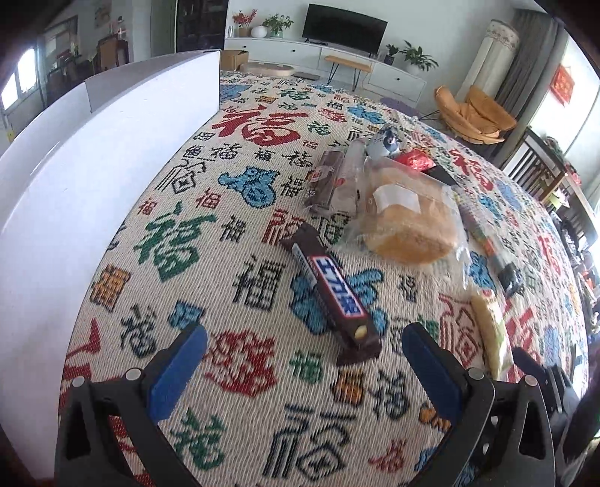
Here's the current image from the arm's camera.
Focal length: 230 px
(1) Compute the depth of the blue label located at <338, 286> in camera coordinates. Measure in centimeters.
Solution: The blue label located at <338, 286> sits about 14.5 cm away.
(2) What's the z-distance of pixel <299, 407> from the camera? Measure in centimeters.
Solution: The depth is 11.9 cm.
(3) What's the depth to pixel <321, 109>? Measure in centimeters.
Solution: The depth is 32.2 cm.
